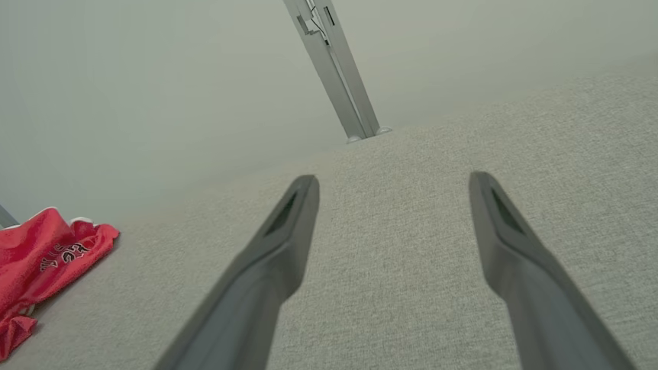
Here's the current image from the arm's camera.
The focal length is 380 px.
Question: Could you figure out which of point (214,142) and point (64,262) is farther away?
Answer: point (214,142)

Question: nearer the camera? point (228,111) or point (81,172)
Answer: point (228,111)

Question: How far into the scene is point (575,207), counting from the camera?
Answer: about 9.7 inches

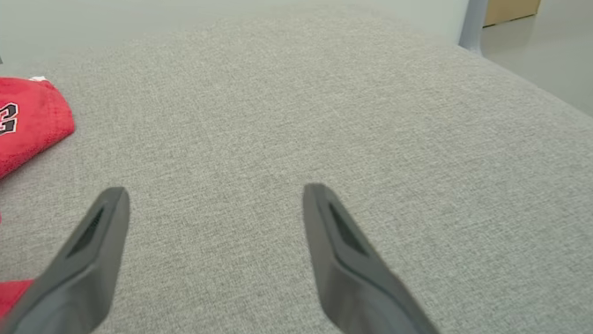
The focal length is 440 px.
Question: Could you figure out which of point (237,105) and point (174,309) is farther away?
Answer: point (237,105)

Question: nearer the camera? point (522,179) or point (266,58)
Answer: point (522,179)

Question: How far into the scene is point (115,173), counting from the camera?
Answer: about 10.1 inches

